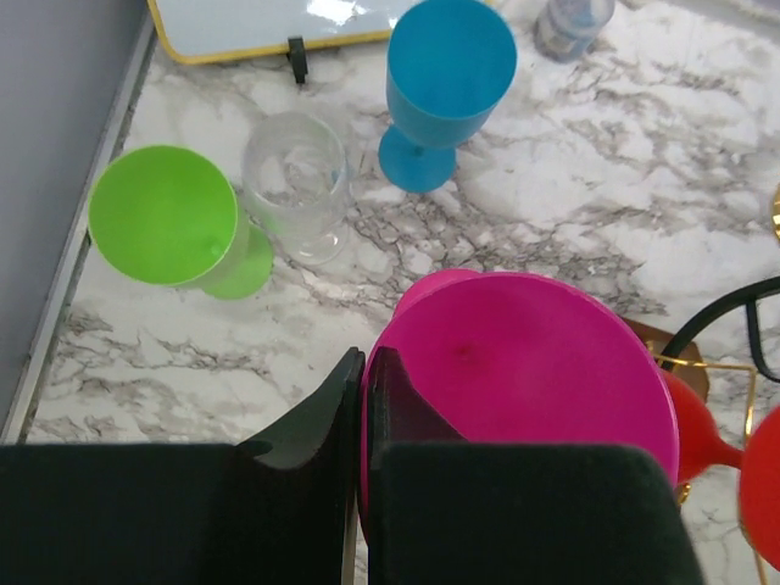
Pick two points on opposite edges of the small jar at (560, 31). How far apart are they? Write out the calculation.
Real size ≈ 6.2 cm
Edge pixels: (534, 31), (599, 31)
Size in the image = 599 - 534 = 65 px
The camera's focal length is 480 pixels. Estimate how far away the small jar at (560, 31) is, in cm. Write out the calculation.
Depth = focal length · real size / size in the image = 480 · 6.2 / 65 = 45.8 cm
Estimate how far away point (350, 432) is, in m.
0.083
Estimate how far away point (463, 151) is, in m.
0.466
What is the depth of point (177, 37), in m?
0.404
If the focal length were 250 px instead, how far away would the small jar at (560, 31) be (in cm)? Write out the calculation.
Depth = focal length · real size / size in the image = 250 · 6.2 / 65 = 23.8 cm
